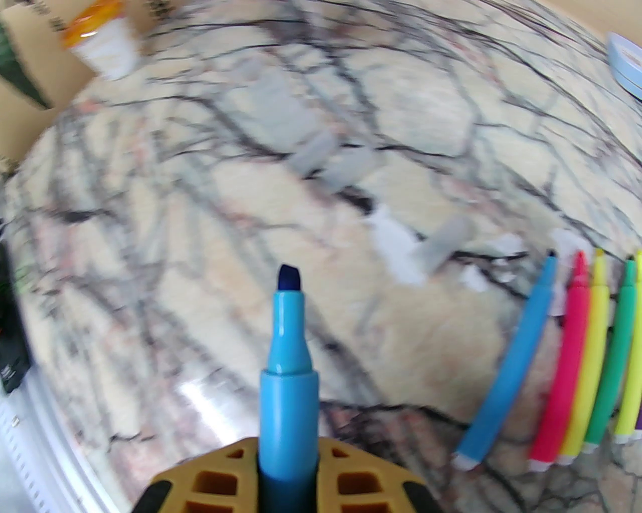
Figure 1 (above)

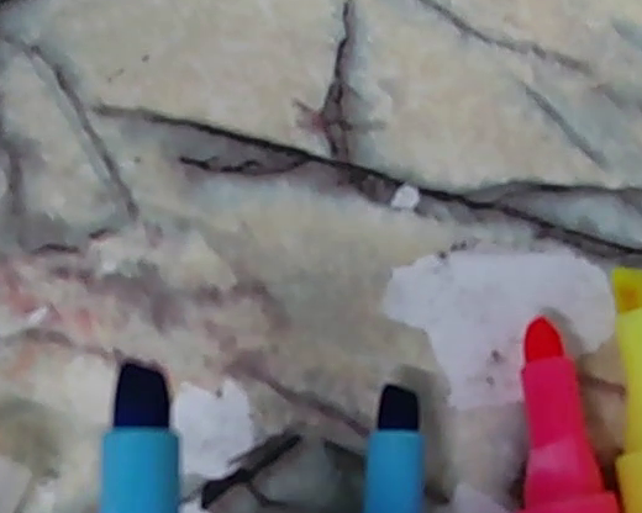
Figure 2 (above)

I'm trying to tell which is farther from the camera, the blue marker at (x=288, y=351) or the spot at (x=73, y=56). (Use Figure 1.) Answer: The spot at (x=73, y=56).
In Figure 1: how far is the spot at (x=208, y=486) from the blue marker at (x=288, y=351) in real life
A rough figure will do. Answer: 41 millimetres.
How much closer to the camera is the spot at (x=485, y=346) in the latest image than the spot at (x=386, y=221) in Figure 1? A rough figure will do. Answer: 61 millimetres.
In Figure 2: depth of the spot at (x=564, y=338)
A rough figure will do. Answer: 122 millimetres.
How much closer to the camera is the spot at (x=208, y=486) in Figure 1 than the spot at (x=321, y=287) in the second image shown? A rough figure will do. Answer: 58 millimetres.
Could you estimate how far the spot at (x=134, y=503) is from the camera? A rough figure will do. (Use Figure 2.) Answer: 74 millimetres.
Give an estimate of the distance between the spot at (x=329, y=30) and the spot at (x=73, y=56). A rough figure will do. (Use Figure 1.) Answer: 446 millimetres.
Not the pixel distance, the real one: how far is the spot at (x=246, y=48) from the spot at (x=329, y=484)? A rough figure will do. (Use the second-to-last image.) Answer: 351 millimetres.
